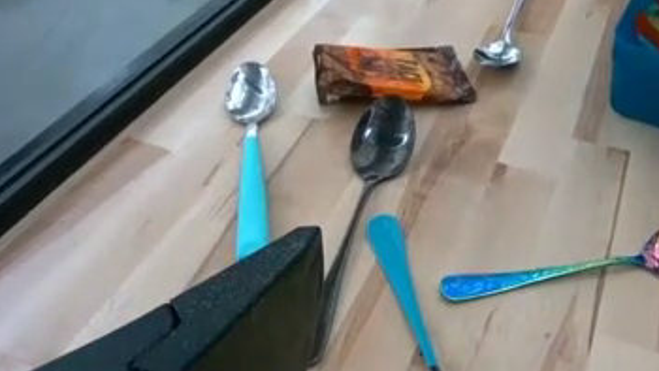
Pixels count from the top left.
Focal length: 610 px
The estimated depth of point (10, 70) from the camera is 89.8 inches.
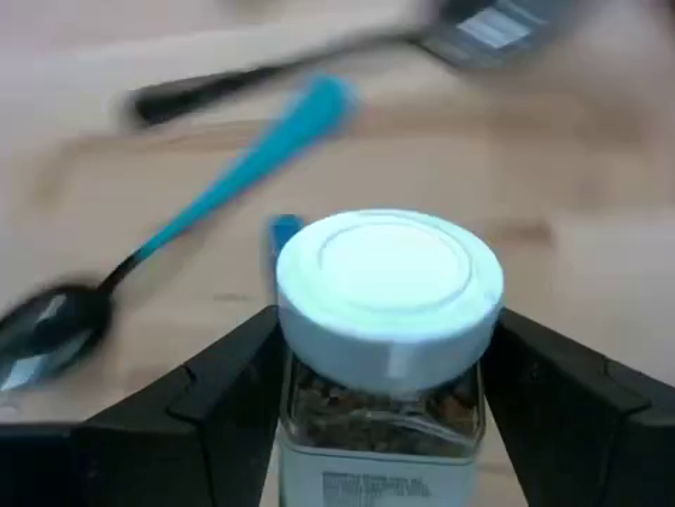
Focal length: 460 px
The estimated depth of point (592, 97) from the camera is 6.2 inches.
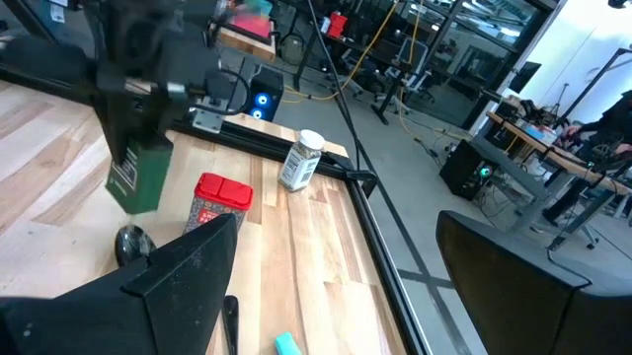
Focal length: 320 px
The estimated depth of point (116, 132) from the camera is 11.4 inches.
